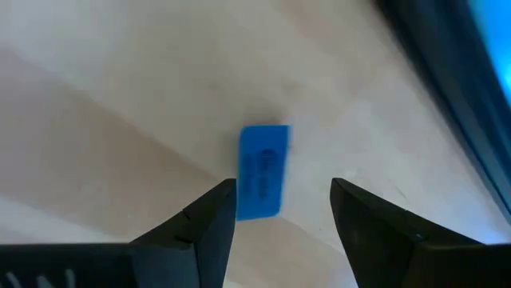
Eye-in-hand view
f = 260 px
The separation between the fingertips and the blue eraser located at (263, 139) measures 1 inch.
